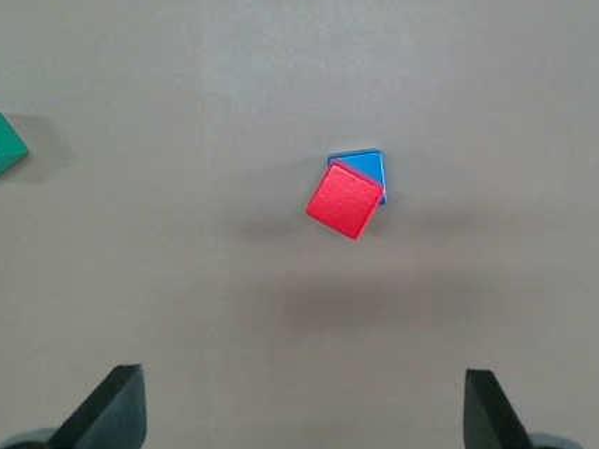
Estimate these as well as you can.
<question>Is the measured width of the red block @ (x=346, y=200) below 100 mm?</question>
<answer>yes</answer>
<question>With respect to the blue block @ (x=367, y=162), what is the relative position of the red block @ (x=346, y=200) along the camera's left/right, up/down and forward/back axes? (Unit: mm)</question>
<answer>19 mm left, 33 mm down, 43 mm back</answer>
